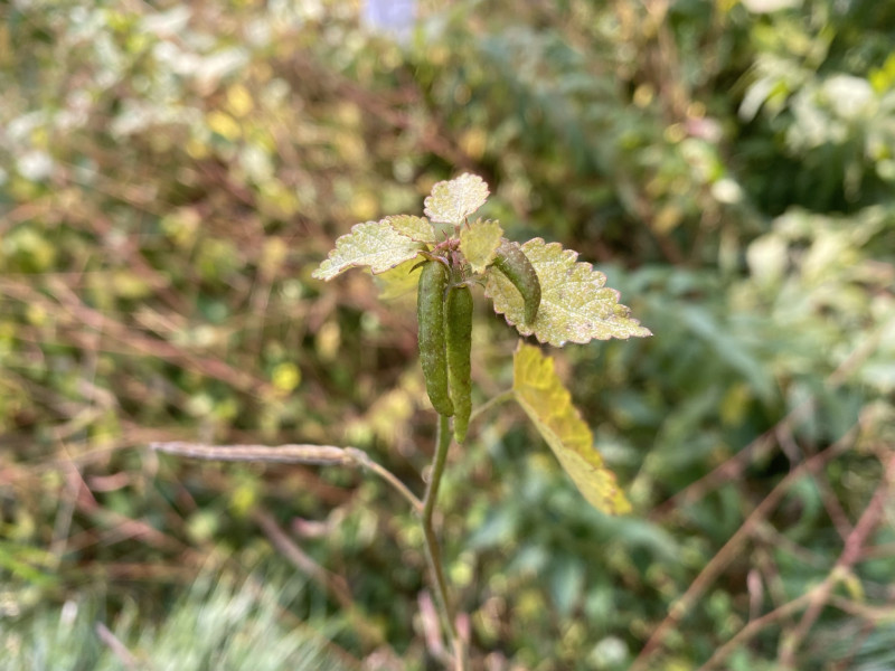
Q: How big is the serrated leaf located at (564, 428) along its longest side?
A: 3.5 cm
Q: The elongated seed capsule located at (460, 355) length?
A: 2.3 cm
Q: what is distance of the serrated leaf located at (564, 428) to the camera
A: 15.6 cm
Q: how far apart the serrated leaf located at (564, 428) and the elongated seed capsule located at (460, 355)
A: 3.7 cm
